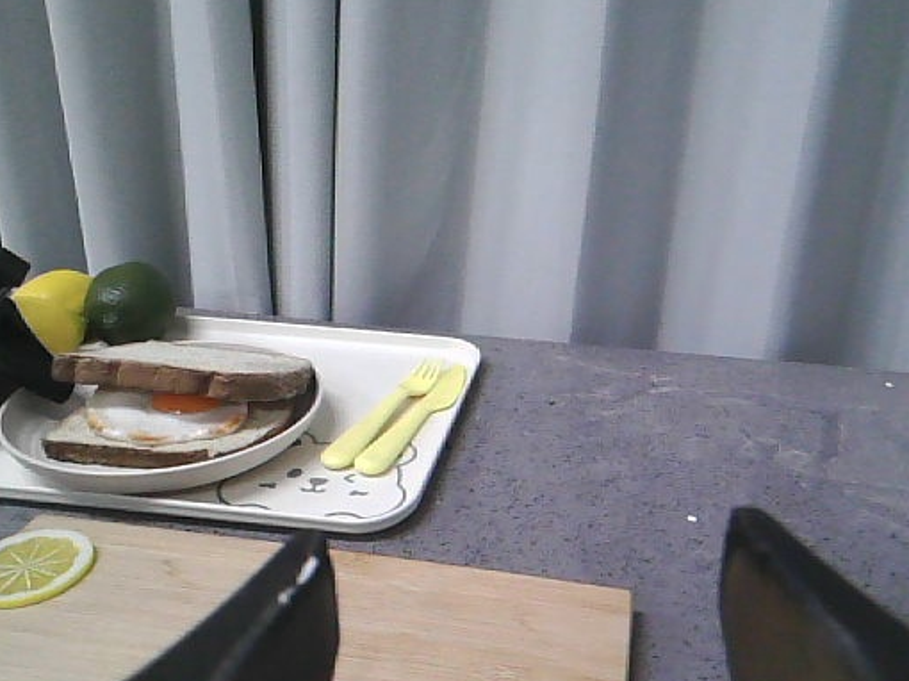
What is the remaining forward travel for the fingers to reach the tray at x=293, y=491? Use centimetres. Roughly is fine. 37 cm
lateral delta fingertips to the tray
Use centimetres. Roughly is fine. 14 cm to the left
